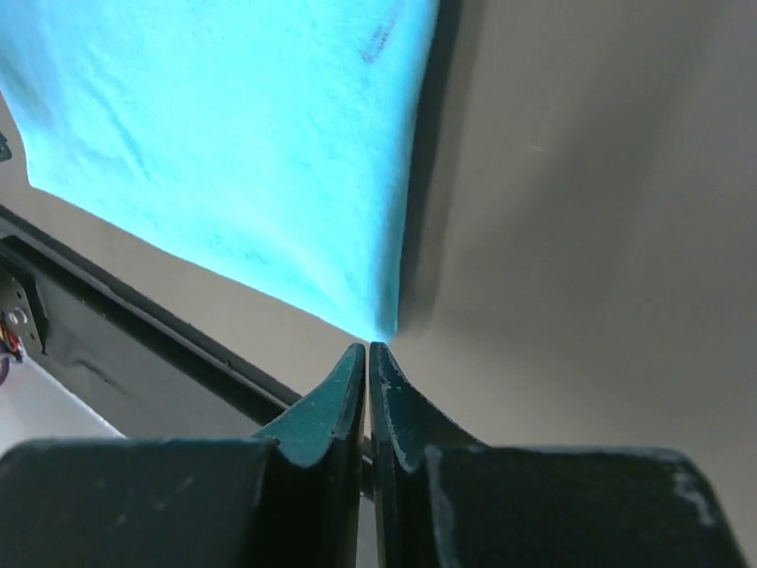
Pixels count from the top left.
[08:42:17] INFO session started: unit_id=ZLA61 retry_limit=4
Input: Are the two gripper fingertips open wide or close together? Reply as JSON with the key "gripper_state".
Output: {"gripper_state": "close together"}
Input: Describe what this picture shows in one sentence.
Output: A dark two-fingered gripper points at the corner of a bright blue cloth lying on a plain grey-brown surface.
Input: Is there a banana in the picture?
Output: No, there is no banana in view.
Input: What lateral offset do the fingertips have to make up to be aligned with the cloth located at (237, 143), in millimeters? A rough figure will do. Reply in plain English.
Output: 46 millimetres to the left to line up with the cloth located at (237, 143).
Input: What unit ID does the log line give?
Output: The unit ID is ZLA61.
